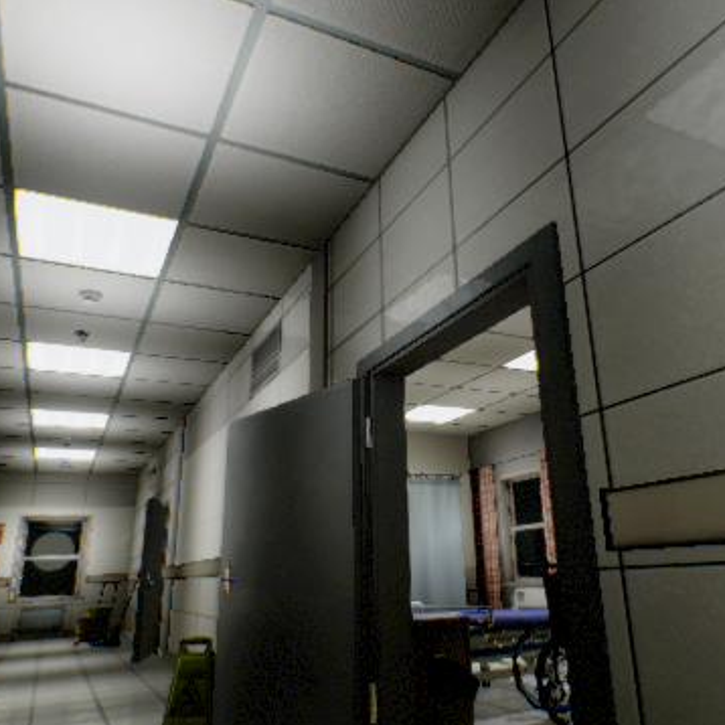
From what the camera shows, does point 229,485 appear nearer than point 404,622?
No

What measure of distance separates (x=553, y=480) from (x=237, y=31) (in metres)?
2.37

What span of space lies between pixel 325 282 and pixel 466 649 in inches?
103

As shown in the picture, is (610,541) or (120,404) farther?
(120,404)

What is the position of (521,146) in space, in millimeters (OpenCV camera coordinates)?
(670, -901, 2631)

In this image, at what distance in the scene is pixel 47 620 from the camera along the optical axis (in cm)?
1386

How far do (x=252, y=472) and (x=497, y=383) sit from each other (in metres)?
4.81

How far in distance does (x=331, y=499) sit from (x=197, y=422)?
5.71 meters

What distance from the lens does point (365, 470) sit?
3646 mm

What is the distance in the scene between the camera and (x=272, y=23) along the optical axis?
2.89m

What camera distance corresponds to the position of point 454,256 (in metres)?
3.05

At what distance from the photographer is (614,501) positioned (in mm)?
1891

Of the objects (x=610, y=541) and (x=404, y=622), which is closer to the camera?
(x=610, y=541)

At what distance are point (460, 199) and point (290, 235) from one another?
6.33 feet

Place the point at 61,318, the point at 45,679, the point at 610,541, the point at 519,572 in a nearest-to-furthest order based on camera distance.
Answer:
the point at 610,541 < the point at 61,318 < the point at 45,679 < the point at 519,572

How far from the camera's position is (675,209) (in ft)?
6.05

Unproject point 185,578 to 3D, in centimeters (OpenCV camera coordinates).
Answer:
(-213, 264, 828)

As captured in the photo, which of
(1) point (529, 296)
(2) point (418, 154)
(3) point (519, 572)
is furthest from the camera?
(3) point (519, 572)

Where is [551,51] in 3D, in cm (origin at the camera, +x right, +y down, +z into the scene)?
(76, -124, 250)

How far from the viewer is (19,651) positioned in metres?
11.4

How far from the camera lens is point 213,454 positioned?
25.6 feet

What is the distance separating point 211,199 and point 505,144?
2.19m

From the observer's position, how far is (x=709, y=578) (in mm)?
1619
